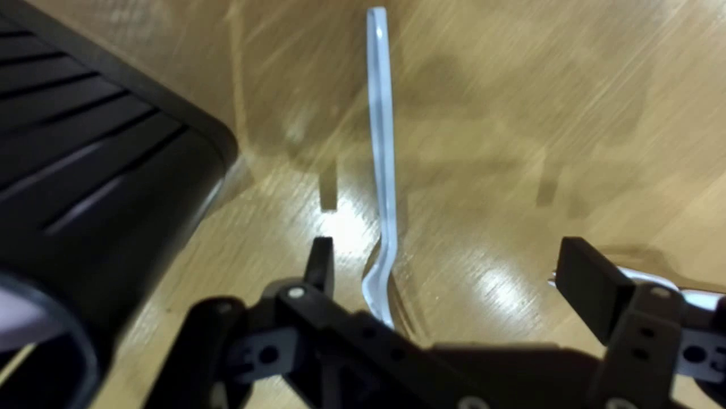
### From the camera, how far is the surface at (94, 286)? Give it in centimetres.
7.1cm or so.

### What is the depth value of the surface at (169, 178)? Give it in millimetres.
Somewhere near 111mm.

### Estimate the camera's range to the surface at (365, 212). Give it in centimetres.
I'd estimate 18.2cm.

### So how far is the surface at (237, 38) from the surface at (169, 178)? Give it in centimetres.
Somewhere around 6.6cm.

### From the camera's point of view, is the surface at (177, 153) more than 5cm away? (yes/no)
yes

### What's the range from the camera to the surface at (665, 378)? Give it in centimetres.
Depth: 7.6cm.

